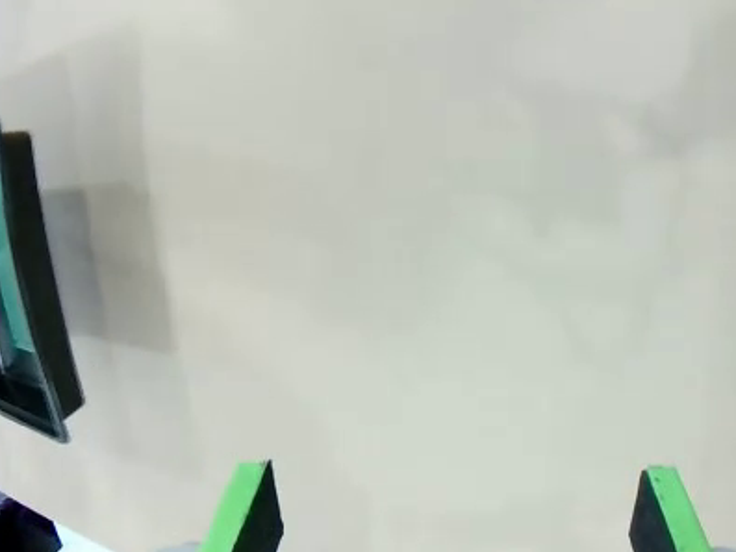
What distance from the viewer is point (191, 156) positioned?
13.55 inches

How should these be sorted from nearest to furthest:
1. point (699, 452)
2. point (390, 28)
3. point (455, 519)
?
point (699, 452) < point (390, 28) < point (455, 519)

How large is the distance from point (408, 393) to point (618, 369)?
101 millimetres

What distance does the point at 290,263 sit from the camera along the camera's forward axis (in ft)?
1.067

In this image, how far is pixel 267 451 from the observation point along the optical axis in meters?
0.373

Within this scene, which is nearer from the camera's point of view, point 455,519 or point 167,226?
point 455,519

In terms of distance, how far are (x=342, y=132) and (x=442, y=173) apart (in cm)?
5.2

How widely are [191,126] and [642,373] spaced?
0.827 feet

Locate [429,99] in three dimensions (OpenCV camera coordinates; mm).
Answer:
(24, -72, 264)

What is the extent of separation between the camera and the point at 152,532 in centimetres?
47.7

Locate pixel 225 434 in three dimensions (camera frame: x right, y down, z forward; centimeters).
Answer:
(-8.8, 9.5, 38.9)

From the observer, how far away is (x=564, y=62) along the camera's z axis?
0.753 feet

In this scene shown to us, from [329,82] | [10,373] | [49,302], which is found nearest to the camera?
[329,82]

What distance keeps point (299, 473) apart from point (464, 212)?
0.185m

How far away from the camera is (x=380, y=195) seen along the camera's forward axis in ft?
0.944

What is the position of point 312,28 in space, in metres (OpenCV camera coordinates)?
(-0.027, -0.111, 0.284)

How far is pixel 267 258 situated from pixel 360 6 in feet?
0.432

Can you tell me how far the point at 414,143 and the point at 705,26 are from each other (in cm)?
12.6

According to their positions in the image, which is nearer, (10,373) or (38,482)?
(10,373)

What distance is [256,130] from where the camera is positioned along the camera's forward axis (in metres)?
0.316

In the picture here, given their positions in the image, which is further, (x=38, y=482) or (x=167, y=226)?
(x=38, y=482)

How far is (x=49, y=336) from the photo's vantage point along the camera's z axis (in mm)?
359

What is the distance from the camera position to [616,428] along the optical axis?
255 millimetres
